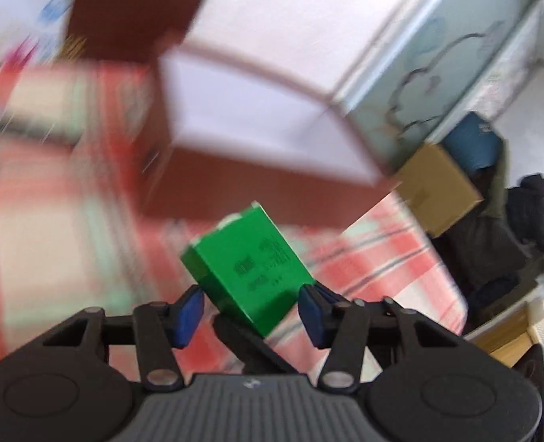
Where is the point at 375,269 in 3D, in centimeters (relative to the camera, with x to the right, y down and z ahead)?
(13.6, 6.3, 37.1)

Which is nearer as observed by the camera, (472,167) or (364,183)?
(364,183)

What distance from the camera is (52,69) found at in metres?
0.264

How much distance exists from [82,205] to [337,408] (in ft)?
0.736

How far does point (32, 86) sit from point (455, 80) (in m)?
1.409

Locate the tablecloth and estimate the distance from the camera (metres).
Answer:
(39,244), 0.159 metres

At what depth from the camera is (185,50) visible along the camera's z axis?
274 millimetres

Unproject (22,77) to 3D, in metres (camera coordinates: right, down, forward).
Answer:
(-0.291, -0.173, 0.227)

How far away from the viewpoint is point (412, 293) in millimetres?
388

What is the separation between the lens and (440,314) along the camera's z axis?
39.4 centimetres

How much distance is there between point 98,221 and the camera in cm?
19.9

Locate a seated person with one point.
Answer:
(529, 221)

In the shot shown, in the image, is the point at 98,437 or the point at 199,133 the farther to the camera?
the point at 199,133

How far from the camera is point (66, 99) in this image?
250 millimetres

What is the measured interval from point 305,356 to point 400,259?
0.269 meters

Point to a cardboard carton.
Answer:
(437, 188)

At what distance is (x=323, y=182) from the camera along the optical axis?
27.5 cm

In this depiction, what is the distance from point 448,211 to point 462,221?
0.268m

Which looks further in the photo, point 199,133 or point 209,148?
point 199,133

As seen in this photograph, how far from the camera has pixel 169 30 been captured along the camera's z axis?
1.203ft
